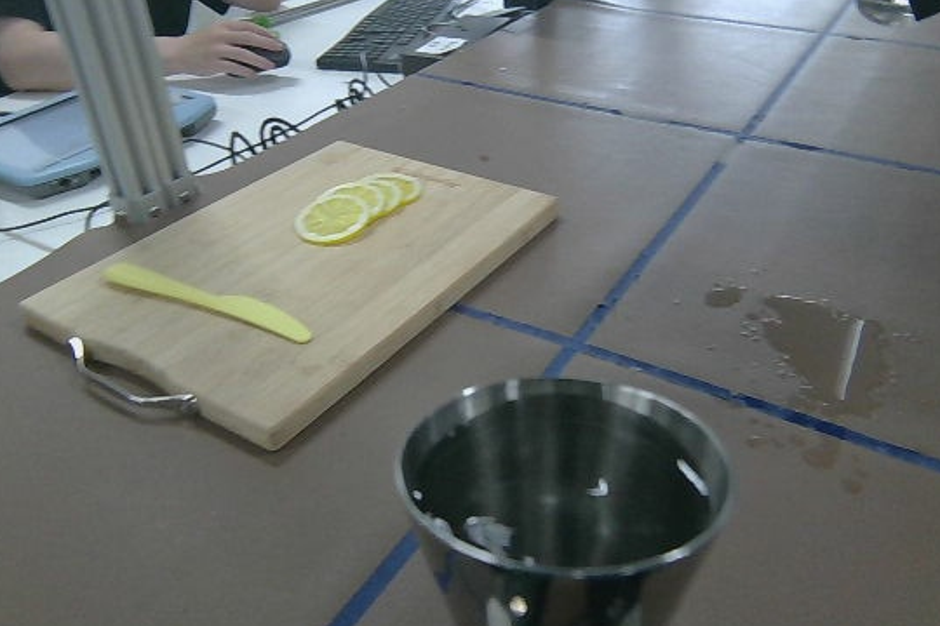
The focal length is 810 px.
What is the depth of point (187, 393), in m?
0.47
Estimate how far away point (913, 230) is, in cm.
64.4
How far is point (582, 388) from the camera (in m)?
0.13
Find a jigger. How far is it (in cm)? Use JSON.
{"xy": [568, 498], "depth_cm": 13.3}
